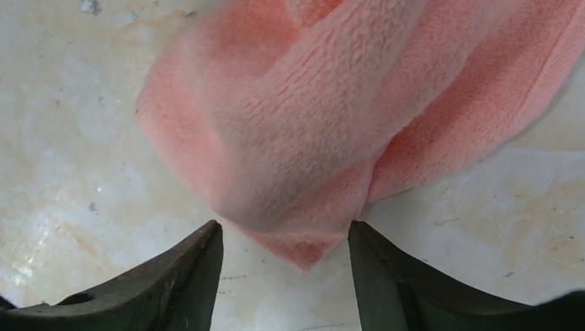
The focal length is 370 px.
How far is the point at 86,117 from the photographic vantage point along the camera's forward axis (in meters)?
0.167

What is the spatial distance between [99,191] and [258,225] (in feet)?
0.313

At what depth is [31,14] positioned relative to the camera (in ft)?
0.524

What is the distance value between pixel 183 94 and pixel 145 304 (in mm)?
71

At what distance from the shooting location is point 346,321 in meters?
0.169

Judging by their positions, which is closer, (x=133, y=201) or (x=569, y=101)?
(x=569, y=101)

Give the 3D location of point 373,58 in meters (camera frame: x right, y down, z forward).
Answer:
(0.019, -0.025, 0.086)

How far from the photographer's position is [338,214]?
0.452ft

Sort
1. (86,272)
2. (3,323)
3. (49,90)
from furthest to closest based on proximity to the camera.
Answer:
(86,272), (49,90), (3,323)

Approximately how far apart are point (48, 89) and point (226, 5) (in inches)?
3.98

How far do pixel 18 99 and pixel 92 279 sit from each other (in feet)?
0.309

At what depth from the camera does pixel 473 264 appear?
152mm

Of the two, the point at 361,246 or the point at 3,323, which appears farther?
the point at 361,246

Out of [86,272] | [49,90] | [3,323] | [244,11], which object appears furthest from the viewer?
[86,272]

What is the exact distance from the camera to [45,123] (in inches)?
6.76

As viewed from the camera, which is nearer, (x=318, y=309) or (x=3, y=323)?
(x=3, y=323)

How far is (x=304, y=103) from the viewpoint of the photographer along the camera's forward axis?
89mm

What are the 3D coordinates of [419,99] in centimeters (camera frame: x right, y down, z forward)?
(3.8, -2.0, 10.9)

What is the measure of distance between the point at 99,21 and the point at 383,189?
5.32 inches

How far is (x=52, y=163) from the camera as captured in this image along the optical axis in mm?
176

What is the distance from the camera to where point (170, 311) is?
0.084m

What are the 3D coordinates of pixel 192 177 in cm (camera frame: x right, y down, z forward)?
(-3.5, 0.4, 13.2)

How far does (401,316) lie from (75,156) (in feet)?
0.526
